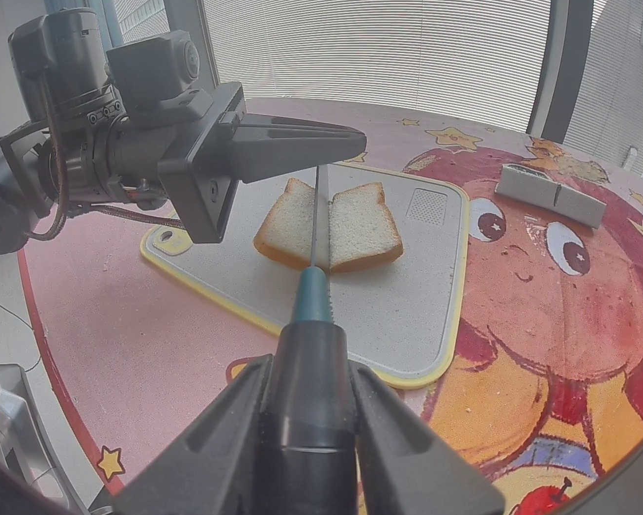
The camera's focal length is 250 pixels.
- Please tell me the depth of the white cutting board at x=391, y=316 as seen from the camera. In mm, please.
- 144 mm.
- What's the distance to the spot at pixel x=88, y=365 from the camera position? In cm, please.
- 12.8 cm.
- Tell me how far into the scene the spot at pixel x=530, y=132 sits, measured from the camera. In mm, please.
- 567 mm.
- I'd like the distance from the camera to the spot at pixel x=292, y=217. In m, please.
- 0.183 m.
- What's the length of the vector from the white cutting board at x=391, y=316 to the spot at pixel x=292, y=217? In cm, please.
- 9.5 cm.
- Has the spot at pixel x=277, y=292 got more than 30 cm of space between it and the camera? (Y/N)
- N.
